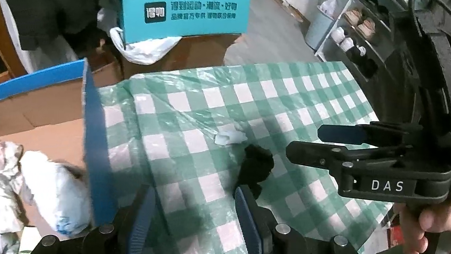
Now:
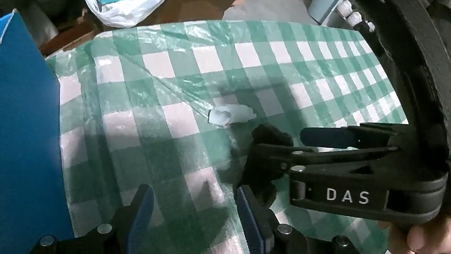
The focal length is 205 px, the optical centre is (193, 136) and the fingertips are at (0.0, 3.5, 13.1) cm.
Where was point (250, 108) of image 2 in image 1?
[244, 133]
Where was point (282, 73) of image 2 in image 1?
[269, 106]
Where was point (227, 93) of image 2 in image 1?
[227, 122]
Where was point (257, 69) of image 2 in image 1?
[250, 104]
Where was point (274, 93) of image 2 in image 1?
[262, 121]
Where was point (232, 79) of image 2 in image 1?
[231, 112]
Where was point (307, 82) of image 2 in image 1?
[290, 111]
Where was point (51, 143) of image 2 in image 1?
[102, 154]
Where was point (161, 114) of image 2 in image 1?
[182, 137]
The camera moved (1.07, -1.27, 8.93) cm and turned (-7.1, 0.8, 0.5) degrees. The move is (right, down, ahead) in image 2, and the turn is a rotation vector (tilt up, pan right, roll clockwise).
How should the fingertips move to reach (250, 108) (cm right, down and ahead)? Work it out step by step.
Match in image 1: (244, 133)
Lens distortion: small
With the camera's turn undone = (244, 133) rotated by (7.1, -0.8, -0.5) degrees = (241, 107)
Disparity in x = 241 - 250 = -9 px, too small to triangulate
Estimated depth: about 21.9 cm
Right of the camera: about 6.3 cm
Down from the camera: about -3.1 cm
Offset = (right, down, depth) - fingertips = (6.3, -3.1, 21.9) - (0.0, 3.5, 13.1) = (6.3, -6.6, 8.8) cm
Between the fingers? no
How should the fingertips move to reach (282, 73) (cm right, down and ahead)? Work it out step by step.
Match in image 1: (269, 106)
Lens distortion: too large to triangulate
Estimated depth: about 25.0 cm
Right of the camera: about 12.1 cm
Down from the camera: about -8.5 cm
Offset = (right, down, depth) - fingertips = (12.1, -8.5, 25.0) - (0.0, 3.5, 13.1) = (12.1, -12.0, 11.9) cm
Between the fingers? no
